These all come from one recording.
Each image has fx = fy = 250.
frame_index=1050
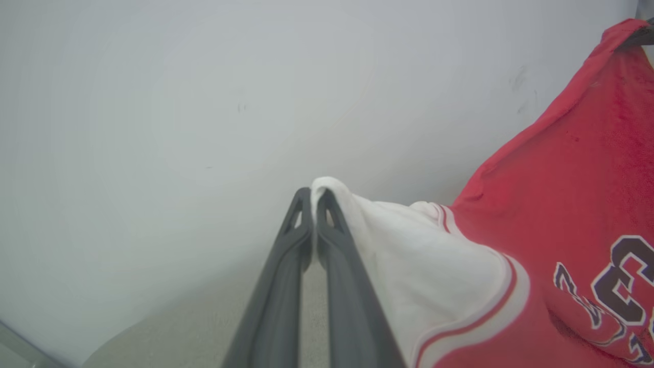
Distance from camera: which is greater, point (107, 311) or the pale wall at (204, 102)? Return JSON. {"result": "point (107, 311)"}
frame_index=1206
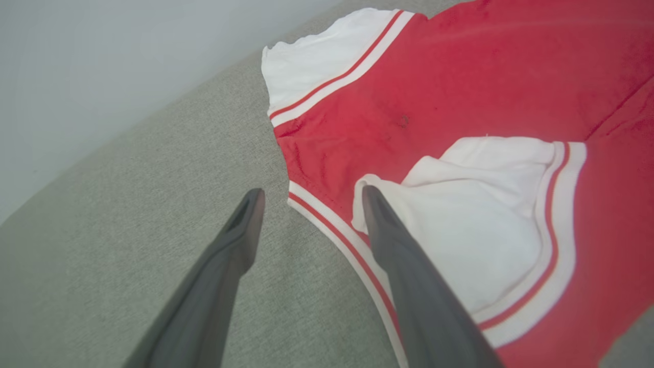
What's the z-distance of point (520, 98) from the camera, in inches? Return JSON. {"result_in": 7.1}
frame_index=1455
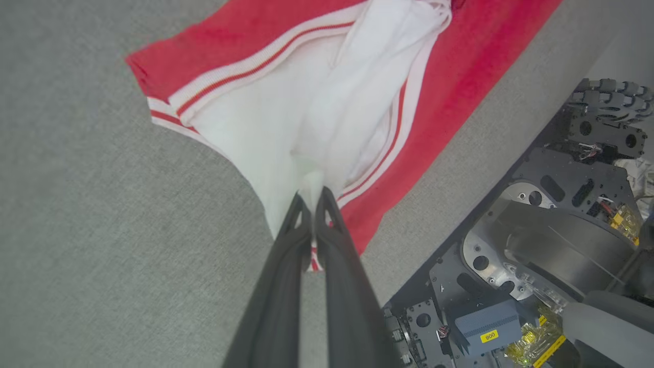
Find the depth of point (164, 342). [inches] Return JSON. {"result_in": 7.1}
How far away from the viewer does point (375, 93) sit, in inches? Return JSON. {"result_in": 6.0}
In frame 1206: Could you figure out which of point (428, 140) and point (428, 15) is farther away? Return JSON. {"result": "point (428, 15)"}
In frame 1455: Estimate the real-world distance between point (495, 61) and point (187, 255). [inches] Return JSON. {"result_in": 10.3}
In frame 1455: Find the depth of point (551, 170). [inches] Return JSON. {"result_in": 16.4}
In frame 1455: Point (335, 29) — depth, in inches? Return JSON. {"result_in": 6.1}
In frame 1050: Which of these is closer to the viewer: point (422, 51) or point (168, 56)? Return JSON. {"result": "point (168, 56)"}
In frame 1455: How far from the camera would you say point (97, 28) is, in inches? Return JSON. {"result_in": 6.1}
